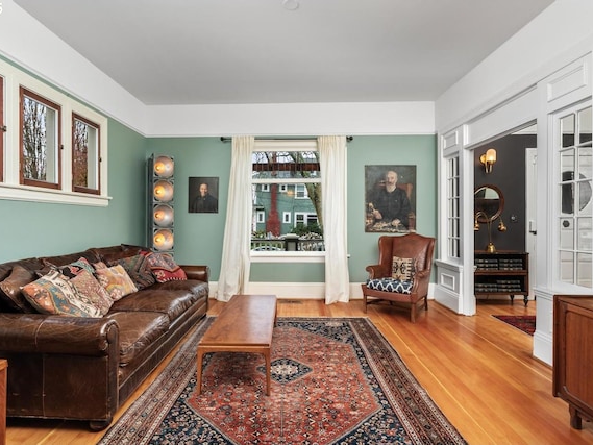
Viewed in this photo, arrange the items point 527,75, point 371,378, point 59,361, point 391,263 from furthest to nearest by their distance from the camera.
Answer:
point 391,263 → point 527,75 → point 371,378 → point 59,361

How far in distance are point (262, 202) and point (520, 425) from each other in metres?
4.37

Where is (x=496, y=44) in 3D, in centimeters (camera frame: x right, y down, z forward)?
(206, -183, 366)

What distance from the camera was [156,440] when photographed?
6.21ft

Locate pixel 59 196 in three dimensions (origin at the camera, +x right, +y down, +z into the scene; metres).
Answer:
(-2.32, -0.26, 3.37)

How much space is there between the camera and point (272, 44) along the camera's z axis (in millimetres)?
3581

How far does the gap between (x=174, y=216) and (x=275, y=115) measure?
7.38 ft

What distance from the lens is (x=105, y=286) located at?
126 inches

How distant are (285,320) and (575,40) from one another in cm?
373

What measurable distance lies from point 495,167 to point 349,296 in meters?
3.15

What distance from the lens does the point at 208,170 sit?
5517mm

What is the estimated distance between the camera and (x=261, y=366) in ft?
9.37

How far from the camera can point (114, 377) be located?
1.99m

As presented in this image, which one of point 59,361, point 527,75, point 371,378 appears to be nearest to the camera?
point 59,361

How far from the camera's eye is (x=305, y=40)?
11.5 ft

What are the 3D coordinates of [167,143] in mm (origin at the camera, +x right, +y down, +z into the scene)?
(-2054, -1258, 5511)

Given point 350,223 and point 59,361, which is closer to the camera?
point 59,361

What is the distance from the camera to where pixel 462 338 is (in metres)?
3.66

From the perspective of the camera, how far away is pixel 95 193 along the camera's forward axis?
13.2ft

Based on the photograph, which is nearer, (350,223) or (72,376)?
(72,376)

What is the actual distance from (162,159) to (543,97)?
14.5 ft

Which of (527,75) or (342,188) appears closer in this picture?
(527,75)

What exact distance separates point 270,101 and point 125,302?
359 centimetres
